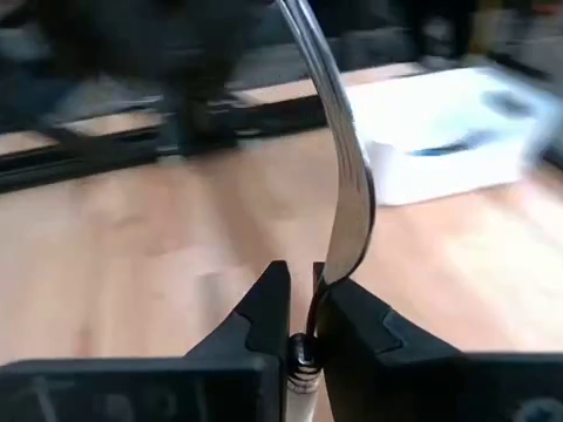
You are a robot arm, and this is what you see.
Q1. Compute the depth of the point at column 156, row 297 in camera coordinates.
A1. 32.7cm

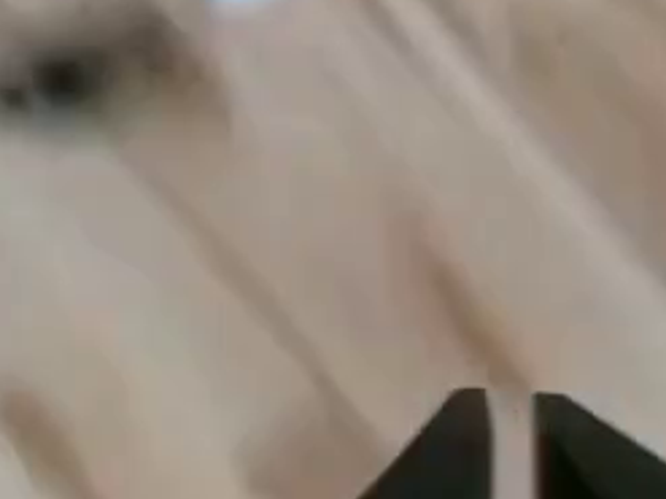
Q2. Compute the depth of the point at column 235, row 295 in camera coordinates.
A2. 26.2cm

